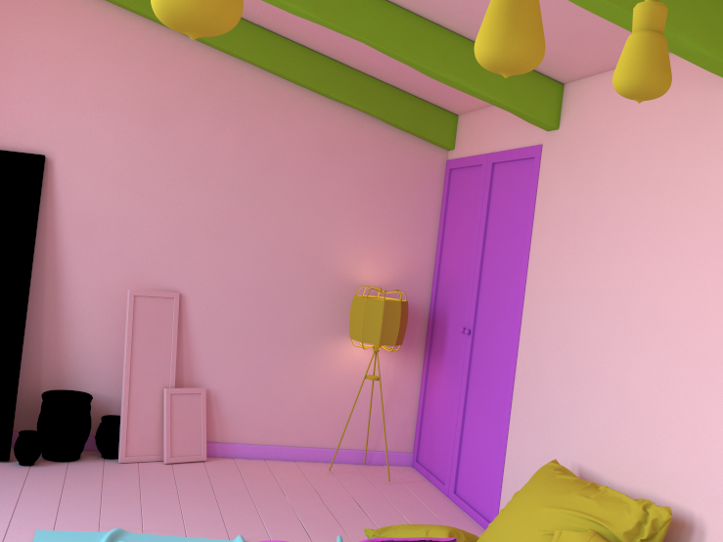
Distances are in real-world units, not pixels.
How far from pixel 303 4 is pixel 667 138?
6.97 ft

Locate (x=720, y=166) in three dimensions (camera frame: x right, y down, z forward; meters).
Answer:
(1.60, -0.47, 3.95)

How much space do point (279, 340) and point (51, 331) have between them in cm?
175

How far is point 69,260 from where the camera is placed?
21.2 feet

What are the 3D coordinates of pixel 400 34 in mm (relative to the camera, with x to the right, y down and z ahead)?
(229, -1392, 5118)

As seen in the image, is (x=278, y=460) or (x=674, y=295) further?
(x=278, y=460)

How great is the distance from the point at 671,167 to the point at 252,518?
10.7ft

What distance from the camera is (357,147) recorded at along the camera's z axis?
7.01 meters

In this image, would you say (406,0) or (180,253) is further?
(180,253)

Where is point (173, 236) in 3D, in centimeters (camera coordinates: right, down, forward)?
(-146, -27, 667)

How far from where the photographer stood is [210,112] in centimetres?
668

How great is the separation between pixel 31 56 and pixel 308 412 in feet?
11.4

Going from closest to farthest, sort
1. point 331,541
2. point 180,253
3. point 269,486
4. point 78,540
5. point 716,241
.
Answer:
point 716,241 < point 78,540 < point 331,541 < point 269,486 < point 180,253

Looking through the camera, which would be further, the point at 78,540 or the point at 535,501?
the point at 78,540

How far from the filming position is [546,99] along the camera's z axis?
5.39 m

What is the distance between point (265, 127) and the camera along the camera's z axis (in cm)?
680

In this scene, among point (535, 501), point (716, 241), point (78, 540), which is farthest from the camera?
point (78, 540)

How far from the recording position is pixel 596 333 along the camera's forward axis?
479cm

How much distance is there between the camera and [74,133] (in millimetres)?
6419

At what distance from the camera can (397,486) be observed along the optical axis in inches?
262

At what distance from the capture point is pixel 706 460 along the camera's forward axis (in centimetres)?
384

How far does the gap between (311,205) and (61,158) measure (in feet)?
6.41

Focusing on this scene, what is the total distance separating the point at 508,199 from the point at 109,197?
2.97 m
